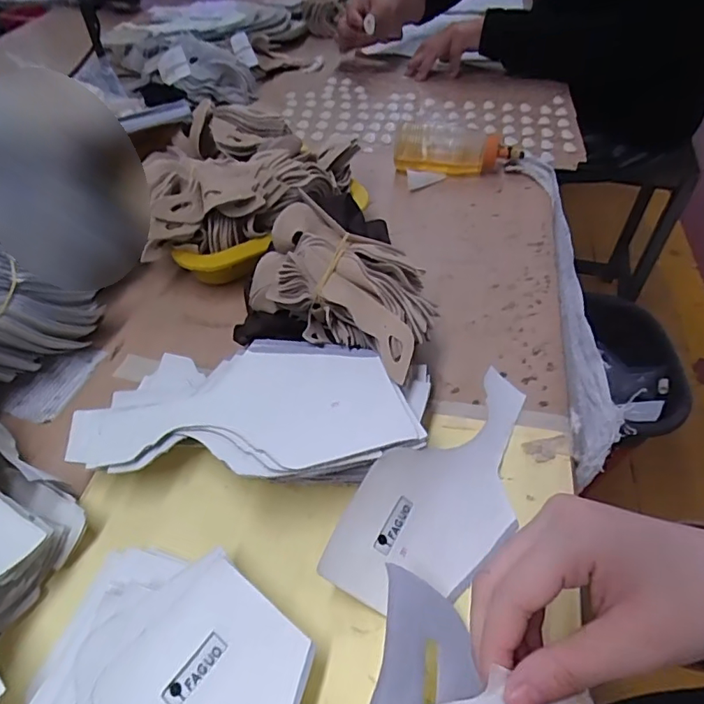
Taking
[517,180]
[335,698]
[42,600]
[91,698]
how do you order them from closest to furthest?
1. [91,698]
2. [335,698]
3. [42,600]
4. [517,180]

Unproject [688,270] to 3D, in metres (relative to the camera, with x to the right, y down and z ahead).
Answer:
(1.008, -0.243, 1.575)

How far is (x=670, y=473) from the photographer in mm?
1173

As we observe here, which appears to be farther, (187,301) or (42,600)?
(187,301)

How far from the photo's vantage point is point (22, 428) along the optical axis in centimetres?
38.4

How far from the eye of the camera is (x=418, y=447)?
12.68 inches

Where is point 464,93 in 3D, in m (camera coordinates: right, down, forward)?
(0.180, -0.414, 0.845)

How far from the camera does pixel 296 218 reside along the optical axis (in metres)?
0.401

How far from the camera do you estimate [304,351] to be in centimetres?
36.4

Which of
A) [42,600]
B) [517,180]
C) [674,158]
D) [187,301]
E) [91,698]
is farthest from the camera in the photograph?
[674,158]

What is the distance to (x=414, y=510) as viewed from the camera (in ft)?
1.043

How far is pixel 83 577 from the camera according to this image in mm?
311

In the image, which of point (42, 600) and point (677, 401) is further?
point (677, 401)

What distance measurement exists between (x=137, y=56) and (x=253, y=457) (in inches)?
32.73

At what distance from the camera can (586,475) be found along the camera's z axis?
0.555m

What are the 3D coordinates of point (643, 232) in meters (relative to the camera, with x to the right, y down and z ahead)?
(0.772, -0.317, 1.394)

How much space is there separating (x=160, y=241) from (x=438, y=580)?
33.2 cm

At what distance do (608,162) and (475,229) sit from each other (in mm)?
644

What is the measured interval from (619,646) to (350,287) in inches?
9.98

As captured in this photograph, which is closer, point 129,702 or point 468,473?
point 129,702

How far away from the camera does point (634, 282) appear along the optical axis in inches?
57.62

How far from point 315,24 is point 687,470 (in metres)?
1.226

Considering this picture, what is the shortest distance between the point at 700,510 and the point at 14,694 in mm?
1293
